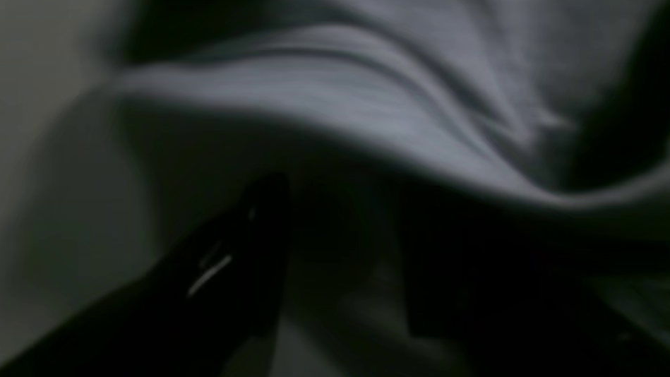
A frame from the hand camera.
how far apart the surface at x=49, y=318 and the surface at x=378, y=255 -> around 3.3 inches
how far apart the surface at x=8, y=247 and the surface at x=314, y=266 -> around 3.0 inches
how far apart the surface at x=94, y=105 and the surface at x=291, y=148 -> around 2.0 inches
How far does the surface at x=49, y=318 lie from the point of view of this shot? -> around 3.8 inches
